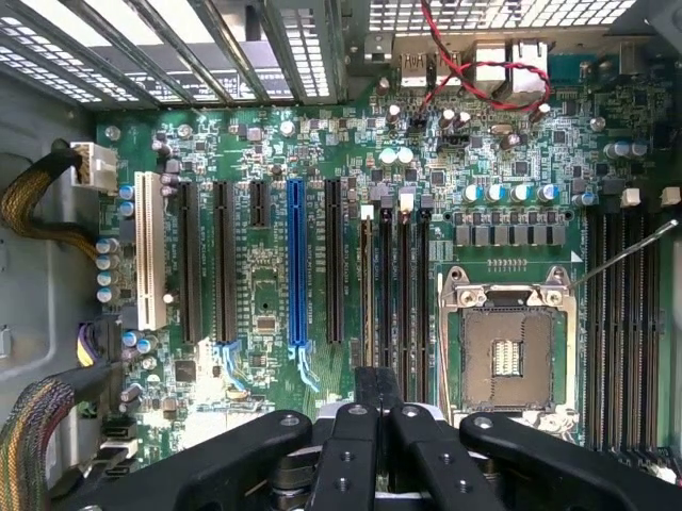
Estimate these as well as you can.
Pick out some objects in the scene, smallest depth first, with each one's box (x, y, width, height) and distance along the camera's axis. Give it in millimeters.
- cylindrical capacitor: [529, 103, 22, 20], 216 mm
- cylindrical capacitor: [500, 133, 21, 17], 217 mm
- cylindrical capacitor: [386, 104, 15, 22], 220 mm
- cylindrical capacitor: [603, 142, 28, 18], 220 mm
- cylindrical capacitor: [571, 193, 25, 15], 221 mm
- cylindrical capacitor: [537, 184, 21, 18], 221 mm
- white PCI slot: [134, 172, 33, 158], 221 mm
- cylindrical capacitor: [510, 184, 20, 18], 223 mm
- cylindrical capacitor: [485, 184, 19, 18], 223 mm
- cylindrical capacitor: [462, 184, 19, 19], 225 mm
- black expansion slot: [213, 181, 24, 163], 225 mm
- black RAM slot: [249, 180, 21, 48], 226 mm
- black RAM slot: [178, 182, 26, 162], 226 mm
- cylindrical capacitor: [118, 185, 16, 16], 228 mm
- black RAM slot: [325, 178, 19, 166], 228 mm
- cylindrical capacitor: [118, 201, 16, 16], 228 mm
- blue expansion slot: [287, 178, 21, 169], 228 mm
- cylindrical capacitor: [95, 238, 24, 16], 229 mm
- cylindrical capacitor: [95, 254, 24, 16], 229 mm
- cylindrical capacitor: [119, 383, 24, 19], 231 mm

